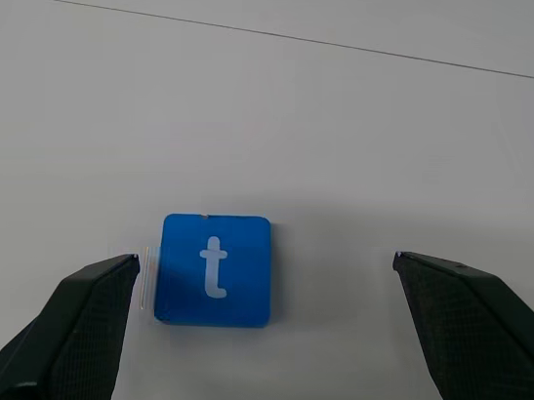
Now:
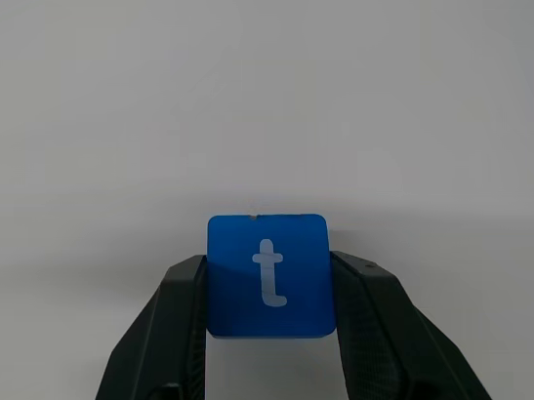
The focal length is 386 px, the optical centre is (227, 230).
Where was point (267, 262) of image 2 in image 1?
moved
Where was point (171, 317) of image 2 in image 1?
on the gripper
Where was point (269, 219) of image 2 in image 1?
moved
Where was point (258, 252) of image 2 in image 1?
moved
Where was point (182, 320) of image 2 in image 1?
on the gripper
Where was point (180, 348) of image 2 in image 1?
on the gripper
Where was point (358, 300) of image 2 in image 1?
on the gripper
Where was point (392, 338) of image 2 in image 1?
on the gripper
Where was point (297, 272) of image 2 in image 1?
moved
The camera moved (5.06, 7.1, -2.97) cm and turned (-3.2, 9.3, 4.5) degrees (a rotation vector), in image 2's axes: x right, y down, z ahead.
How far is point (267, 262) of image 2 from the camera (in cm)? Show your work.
Match in image 1: it moved, so can't triangulate
Estimated depth: about 9.5 cm
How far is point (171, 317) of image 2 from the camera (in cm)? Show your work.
Match in image 1: it moves with the camera, so can't triangulate
Estimated depth: about 6.9 cm
